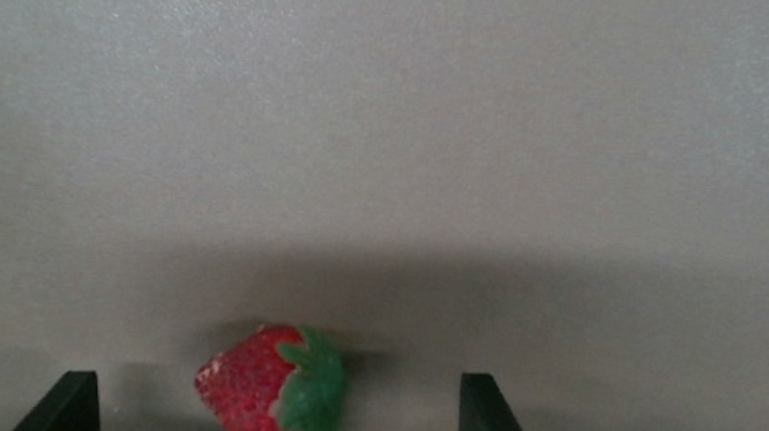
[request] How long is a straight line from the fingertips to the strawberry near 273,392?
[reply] 0.023 m
